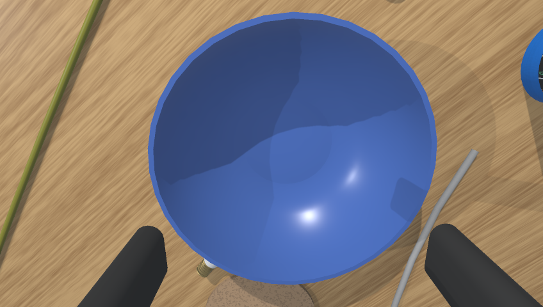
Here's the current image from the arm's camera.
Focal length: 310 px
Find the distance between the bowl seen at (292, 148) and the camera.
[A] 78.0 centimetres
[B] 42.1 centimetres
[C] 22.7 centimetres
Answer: [C] 22.7 centimetres
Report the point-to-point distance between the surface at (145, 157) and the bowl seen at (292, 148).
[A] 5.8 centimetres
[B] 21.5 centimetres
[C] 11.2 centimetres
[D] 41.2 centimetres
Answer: [C] 11.2 centimetres
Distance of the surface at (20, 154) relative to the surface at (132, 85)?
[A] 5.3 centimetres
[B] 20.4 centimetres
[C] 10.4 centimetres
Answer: [C] 10.4 centimetres
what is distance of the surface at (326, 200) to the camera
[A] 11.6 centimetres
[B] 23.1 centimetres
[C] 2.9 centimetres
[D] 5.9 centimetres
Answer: [B] 23.1 centimetres
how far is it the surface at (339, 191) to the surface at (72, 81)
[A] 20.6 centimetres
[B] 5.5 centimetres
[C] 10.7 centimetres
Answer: [A] 20.6 centimetres
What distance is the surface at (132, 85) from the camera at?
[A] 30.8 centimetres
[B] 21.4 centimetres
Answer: [B] 21.4 centimetres
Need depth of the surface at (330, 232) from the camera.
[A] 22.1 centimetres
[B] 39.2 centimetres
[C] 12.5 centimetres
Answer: [A] 22.1 centimetres
